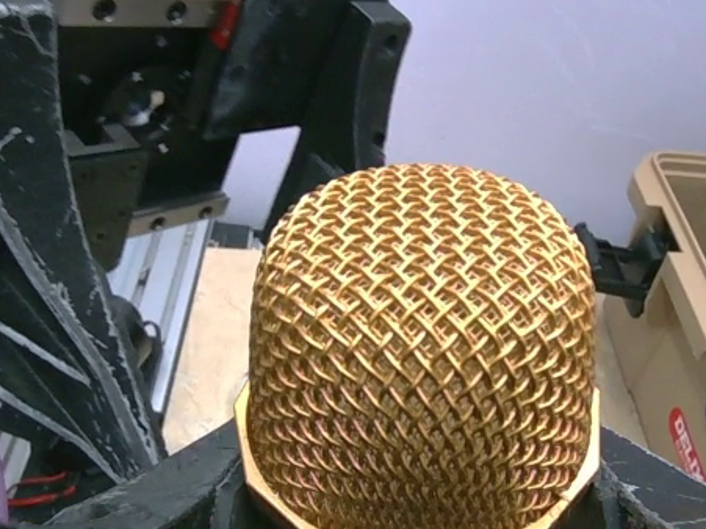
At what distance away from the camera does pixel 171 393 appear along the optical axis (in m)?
0.558

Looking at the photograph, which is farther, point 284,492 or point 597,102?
point 597,102

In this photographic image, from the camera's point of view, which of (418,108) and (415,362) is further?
(418,108)

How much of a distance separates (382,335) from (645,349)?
515 mm

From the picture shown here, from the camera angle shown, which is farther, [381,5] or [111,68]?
[381,5]

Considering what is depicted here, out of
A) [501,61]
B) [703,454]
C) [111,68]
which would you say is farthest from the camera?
[501,61]

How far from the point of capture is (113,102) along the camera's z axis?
19.8 cm

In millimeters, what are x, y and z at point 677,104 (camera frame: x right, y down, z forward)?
(306, -152, 621)

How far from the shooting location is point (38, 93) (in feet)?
0.485

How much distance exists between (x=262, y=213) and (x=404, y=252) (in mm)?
664

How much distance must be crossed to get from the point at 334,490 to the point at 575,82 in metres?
0.604

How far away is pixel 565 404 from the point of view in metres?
0.080

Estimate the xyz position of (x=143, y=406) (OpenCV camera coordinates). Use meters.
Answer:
(-0.051, 0.035, 0.170)

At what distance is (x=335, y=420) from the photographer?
7.6 cm

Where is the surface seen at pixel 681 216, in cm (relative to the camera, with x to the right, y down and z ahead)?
(23.8, -3.5, 47.2)

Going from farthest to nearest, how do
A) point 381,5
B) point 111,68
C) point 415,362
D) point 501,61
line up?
point 501,61 → point 381,5 → point 111,68 → point 415,362

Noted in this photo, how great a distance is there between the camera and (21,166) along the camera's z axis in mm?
151

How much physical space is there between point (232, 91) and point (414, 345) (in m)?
0.154

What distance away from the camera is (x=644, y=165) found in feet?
1.710

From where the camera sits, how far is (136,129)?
0.210 m

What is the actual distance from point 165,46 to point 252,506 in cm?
14.8

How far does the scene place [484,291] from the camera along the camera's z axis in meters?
0.072

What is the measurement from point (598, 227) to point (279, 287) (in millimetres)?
706
